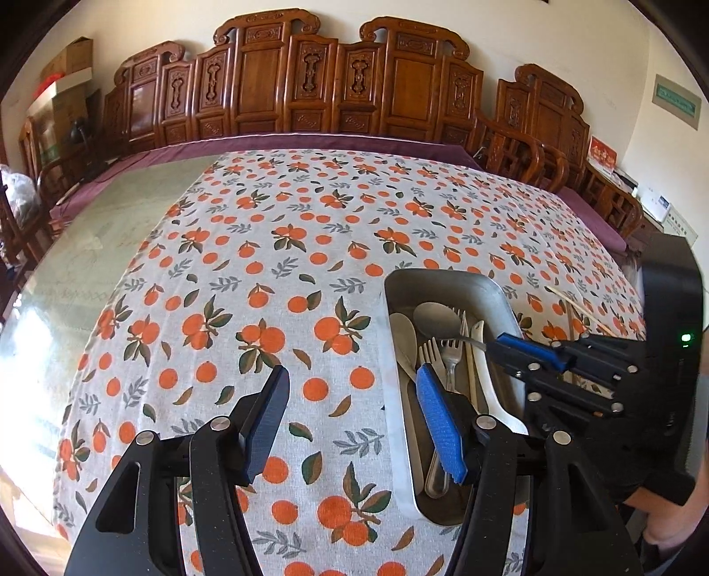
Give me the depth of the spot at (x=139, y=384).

Maybe 19.2 cm.

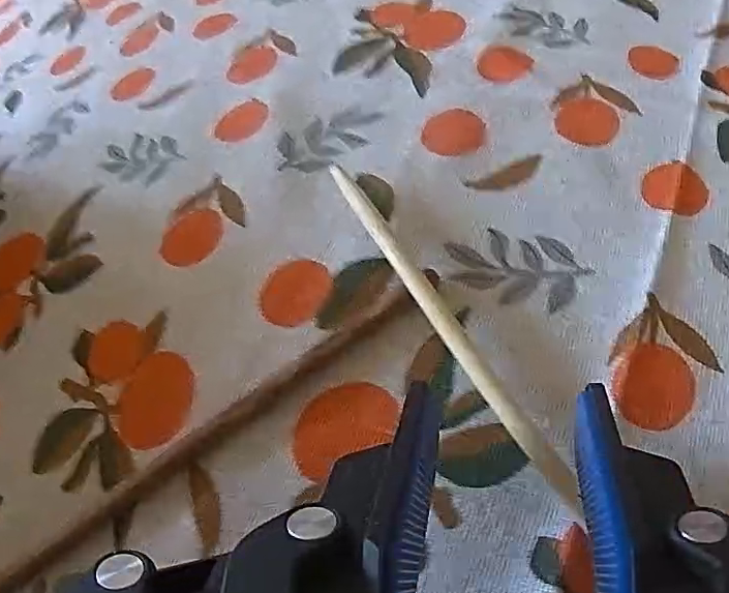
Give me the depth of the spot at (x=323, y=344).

Maybe 16.1 cm.

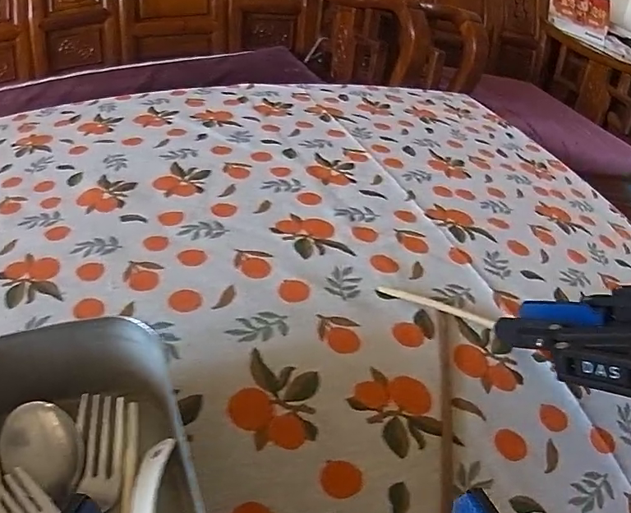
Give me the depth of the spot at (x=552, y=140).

Maybe 98.0 cm.

